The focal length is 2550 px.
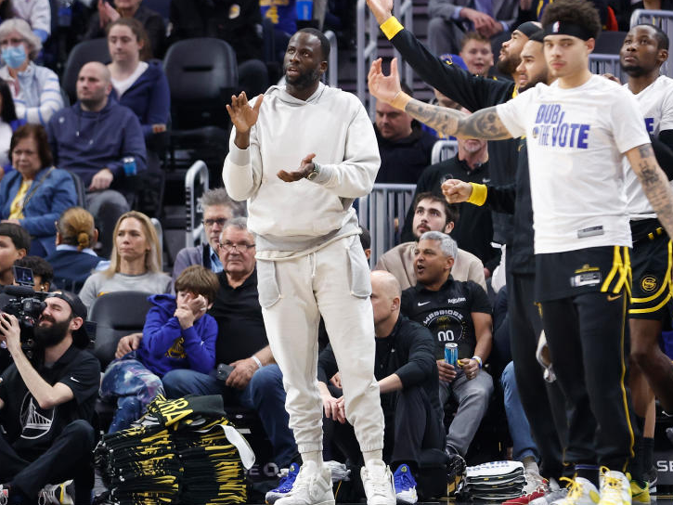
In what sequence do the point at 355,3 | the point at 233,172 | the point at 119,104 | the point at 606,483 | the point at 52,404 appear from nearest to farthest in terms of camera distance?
the point at 606,483 < the point at 233,172 < the point at 52,404 < the point at 119,104 < the point at 355,3

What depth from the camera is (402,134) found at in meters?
19.1

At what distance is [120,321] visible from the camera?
15.5 m

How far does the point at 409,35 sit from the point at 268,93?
829 mm

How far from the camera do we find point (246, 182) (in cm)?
1120

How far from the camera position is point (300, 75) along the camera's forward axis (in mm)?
11374

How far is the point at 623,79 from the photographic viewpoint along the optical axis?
1800 centimetres

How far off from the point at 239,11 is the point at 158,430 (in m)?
10.0

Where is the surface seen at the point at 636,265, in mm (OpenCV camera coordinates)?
(1361, 61, 11587)

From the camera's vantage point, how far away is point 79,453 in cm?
1324

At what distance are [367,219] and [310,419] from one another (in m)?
6.36

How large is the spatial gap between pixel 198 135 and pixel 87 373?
8.20 meters

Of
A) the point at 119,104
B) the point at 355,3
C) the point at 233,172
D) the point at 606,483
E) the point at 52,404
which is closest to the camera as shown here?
the point at 606,483

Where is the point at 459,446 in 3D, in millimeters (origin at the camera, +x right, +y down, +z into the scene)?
(679, 1069, 14038)

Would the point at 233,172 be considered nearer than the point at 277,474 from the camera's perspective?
Yes

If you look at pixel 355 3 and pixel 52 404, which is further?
pixel 355 3

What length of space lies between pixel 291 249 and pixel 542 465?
1476 millimetres

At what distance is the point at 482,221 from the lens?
1723 centimetres

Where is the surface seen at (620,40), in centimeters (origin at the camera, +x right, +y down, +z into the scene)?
(229, -171, 2053)

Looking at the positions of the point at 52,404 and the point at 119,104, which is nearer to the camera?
the point at 52,404

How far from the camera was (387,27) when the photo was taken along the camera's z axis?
11.2m

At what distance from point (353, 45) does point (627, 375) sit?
15.8 metres

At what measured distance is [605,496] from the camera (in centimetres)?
936
